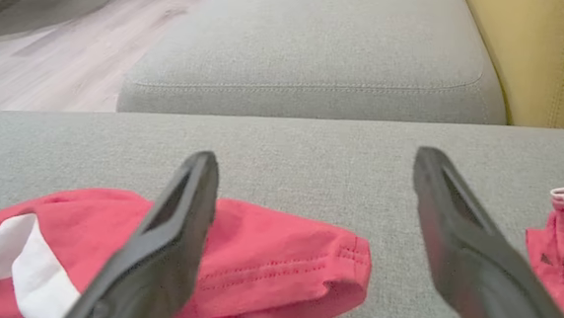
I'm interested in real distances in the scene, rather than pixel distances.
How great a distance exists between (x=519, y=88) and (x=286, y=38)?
34.1cm

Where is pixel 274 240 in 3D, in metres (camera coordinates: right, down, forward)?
(-0.003, 0.038, 0.231)

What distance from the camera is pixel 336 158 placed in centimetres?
41.8

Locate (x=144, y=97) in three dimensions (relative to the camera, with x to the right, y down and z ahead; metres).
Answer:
(-0.199, -0.090, 0.715)

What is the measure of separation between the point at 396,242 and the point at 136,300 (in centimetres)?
26.2

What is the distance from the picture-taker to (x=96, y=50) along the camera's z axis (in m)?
1.862

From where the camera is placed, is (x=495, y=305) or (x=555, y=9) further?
(x=555, y=9)

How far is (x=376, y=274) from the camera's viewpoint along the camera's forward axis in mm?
300

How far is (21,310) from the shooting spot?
0.234 metres

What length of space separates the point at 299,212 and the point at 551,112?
392mm

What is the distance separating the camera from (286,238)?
23.1 centimetres

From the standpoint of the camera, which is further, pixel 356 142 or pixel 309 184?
pixel 356 142

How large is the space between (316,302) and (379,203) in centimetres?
14.5

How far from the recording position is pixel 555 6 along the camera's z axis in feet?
1.708

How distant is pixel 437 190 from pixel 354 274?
130 millimetres

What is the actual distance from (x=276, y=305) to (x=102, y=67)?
5.459 ft

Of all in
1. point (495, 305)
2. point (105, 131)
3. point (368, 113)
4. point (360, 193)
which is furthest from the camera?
point (368, 113)

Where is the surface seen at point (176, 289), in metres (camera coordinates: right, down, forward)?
(-0.019, 0.023, 0.088)

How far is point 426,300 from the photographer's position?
0.280m

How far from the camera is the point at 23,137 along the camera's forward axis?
52.0 cm

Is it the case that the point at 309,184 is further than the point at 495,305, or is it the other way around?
the point at 309,184

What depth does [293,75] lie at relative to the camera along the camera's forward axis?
0.669 metres

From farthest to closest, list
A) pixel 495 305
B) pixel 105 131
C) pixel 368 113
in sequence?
pixel 368 113
pixel 105 131
pixel 495 305
